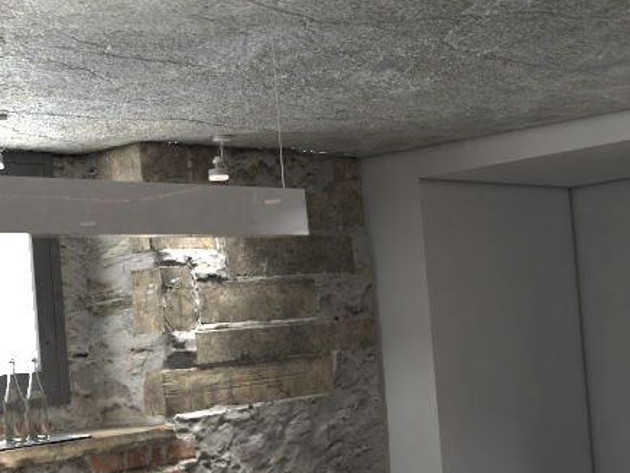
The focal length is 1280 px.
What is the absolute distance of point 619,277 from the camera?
259 inches

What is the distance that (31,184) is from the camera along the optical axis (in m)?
2.50

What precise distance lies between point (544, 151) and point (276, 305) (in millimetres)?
1271

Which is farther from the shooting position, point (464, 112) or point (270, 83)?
point (464, 112)

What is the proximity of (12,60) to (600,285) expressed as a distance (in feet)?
13.4

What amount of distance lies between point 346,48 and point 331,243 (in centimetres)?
218

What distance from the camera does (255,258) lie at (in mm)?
5247

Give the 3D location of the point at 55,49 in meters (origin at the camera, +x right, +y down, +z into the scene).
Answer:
(-0.66, -0.47, 3.25)

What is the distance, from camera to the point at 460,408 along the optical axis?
18.9 ft

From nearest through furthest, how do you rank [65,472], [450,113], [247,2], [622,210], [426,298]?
[247,2] → [65,472] → [450,113] → [426,298] → [622,210]

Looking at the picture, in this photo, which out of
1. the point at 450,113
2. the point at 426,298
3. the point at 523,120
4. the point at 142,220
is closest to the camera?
the point at 142,220

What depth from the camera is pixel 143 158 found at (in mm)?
4850

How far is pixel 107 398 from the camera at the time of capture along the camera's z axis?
4981 mm

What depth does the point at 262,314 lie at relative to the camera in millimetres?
5244

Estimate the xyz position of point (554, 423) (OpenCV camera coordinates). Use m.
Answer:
(1.19, 0.93, 6.39)

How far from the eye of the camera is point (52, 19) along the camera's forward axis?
9.66ft

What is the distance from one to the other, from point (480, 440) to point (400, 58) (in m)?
2.64

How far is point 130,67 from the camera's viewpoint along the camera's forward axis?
3532 millimetres

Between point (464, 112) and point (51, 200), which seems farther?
point (464, 112)

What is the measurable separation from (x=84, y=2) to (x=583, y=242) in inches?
171

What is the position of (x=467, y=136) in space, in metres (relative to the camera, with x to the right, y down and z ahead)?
(0.65, -0.42, 5.48)

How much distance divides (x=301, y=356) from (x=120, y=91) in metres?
1.87

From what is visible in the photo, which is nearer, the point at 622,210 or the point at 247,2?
the point at 247,2
